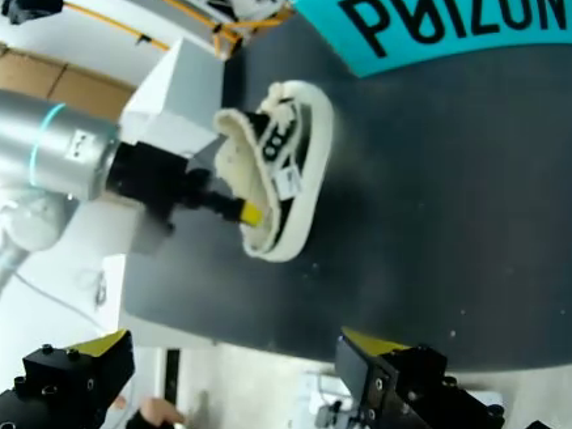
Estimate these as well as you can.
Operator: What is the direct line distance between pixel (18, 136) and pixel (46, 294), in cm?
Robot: ~138cm
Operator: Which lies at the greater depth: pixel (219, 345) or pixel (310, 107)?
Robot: pixel (219, 345)
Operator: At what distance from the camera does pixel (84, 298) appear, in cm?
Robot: ~120cm
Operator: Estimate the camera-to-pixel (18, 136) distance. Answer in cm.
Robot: ~17cm
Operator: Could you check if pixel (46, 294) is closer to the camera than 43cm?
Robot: no
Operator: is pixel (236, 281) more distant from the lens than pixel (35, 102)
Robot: yes
